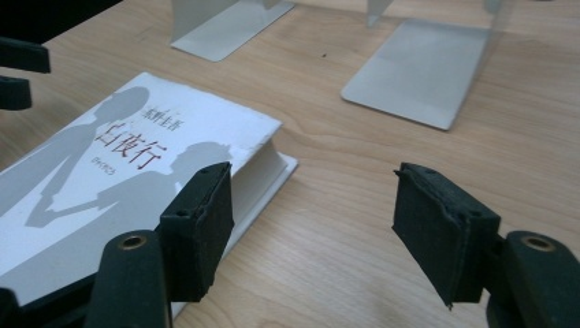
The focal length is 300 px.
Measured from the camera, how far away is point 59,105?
305 millimetres

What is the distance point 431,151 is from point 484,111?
2.02 inches

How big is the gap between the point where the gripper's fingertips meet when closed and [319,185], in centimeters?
7.5

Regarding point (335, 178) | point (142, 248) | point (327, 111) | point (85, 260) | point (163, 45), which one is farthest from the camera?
point (163, 45)

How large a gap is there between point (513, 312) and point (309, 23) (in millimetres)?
314

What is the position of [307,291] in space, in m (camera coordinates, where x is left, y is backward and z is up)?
(-0.009, -0.149, -0.064)

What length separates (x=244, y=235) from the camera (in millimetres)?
173

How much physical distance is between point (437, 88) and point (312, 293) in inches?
6.59

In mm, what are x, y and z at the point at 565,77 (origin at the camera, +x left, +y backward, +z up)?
(-192, -205, 61)

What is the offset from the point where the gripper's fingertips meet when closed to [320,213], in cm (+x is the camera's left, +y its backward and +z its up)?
(-1.0, -6.2, -2.1)

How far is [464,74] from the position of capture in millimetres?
218

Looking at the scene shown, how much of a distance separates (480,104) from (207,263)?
211 millimetres

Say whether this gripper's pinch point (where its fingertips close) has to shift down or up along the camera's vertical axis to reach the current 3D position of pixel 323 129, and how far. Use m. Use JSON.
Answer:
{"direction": "up", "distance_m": 0.034}

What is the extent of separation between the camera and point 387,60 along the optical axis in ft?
0.810

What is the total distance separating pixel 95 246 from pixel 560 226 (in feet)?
0.740

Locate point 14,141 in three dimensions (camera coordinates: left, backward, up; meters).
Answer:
(0.259, -0.278, 0.022)

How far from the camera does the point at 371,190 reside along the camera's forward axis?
0.584 ft

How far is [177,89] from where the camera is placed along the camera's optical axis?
0.206 meters

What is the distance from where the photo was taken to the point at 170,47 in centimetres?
34.4

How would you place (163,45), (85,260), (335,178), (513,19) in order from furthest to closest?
(163,45) → (513,19) → (335,178) → (85,260)

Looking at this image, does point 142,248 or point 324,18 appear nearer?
point 142,248

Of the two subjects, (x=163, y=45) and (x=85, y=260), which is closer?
(x=85, y=260)

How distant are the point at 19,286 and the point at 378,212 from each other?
0.176 m

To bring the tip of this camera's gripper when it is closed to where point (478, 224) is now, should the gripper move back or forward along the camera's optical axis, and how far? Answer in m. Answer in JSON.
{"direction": "back", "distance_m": 0.046}

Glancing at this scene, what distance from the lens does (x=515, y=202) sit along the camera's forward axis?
159 millimetres

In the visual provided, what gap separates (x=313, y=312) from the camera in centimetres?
14.2
